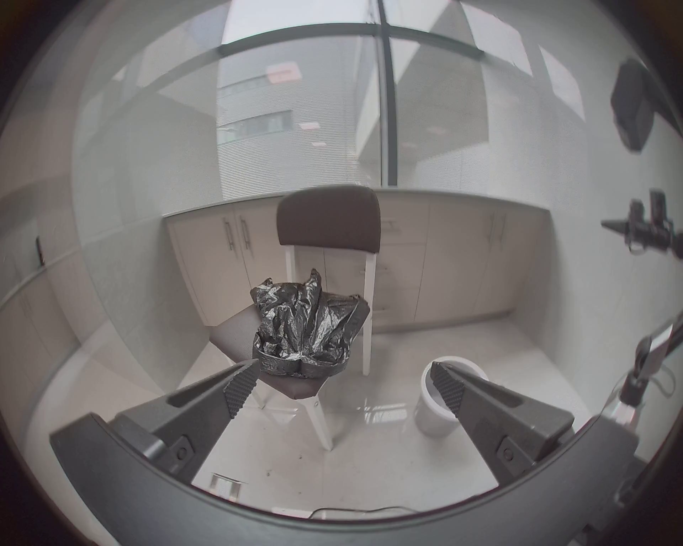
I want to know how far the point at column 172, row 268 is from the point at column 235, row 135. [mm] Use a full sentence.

From the point at column 172, row 268 to the point at column 235, row 135 it is 959 millimetres.

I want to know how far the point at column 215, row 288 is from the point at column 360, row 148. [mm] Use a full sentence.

From the point at column 215, row 288 to the point at column 360, row 148 it is 1173 millimetres.

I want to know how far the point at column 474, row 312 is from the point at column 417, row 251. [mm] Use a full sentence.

From the point at column 474, row 312 to the point at column 417, row 251 it is 575 millimetres.

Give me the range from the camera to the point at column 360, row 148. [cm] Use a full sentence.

In camera coordinates, the point at column 360, row 148 has a depth of 102.1 centimetres.

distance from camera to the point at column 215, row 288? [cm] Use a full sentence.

Seen from the camera, the point at column 215, row 288 lies at a depth of 84.1 centimetres.

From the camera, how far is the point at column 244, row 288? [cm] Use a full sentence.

The range from the camera to the point at column 244, row 288 is 84.2 centimetres.

